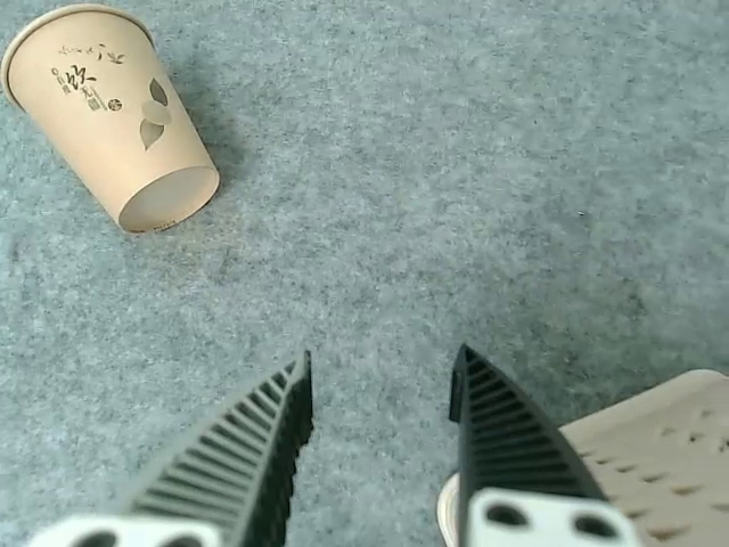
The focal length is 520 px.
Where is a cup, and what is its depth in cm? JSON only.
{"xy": [109, 114], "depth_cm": 23.2}
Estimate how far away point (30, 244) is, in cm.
25.7
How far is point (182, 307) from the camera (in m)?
0.252
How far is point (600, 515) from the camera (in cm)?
7.4
